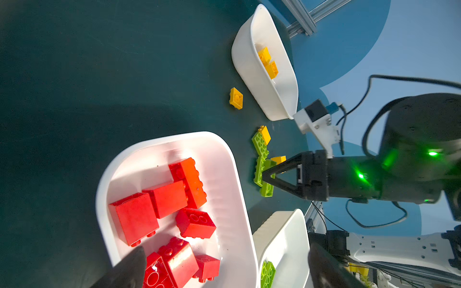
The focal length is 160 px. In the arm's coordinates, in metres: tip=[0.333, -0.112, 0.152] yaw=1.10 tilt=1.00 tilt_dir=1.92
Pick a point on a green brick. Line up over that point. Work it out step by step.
Green brick: at (258, 141)
Going straight down, the gripper lands at: (148, 223)
Gap right in the picture ≈ 0.253 m
Gap up in the picture ≈ 0.139 m
Picture right, in the arm's axes = (cos(yaw), sin(yaw)) = (cos(1.10), sin(1.10)) = (0.454, 0.891)
Picture up, in the arm's axes = (-sin(yaw), cos(yaw)) = (-0.891, 0.454)
Move = gap right · picture right + gap up · picture up = 0.253 · (0.454, 0.891) + 0.139 · (-0.891, 0.454) = (-0.009, 0.289) m
Goal = tip + move = (0.333, -0.112) + (-0.009, 0.289) = (0.324, 0.177) m
Distance to move = √((-0.009)² + 0.289²) = 0.289 m
Lined up already (within 0.02 m)? 0.289 ≥ 0.02, so no
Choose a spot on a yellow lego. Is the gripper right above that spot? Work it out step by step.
Yellow lego: at (236, 101)
Going straight down, the gripper lands at: (148, 223)
Gap right in the picture ≈ 0.164 m
Gap up in the picture ≈ 0.200 m
Picture right, in the arm's axes = (cos(yaw), sin(yaw)) = (cos(1.10), sin(1.10)) = (0.454, 0.891)
Picture up, in the arm's axes = (-sin(yaw), cos(yaw)) = (-0.891, 0.454)
Move = gap right · picture right + gap up · picture up = 0.164 · (0.454, 0.891) + 0.200 · (-0.891, 0.454) = (-0.104, 0.237) m
Goal = tip + move = (0.333, -0.112) + (-0.104, 0.237) = (0.229, 0.125) m
Distance to move = √((-0.104)² + 0.237²) = 0.259 m
Lined up (within 0.02 m)? 0.259 ≥ 0.02, so no
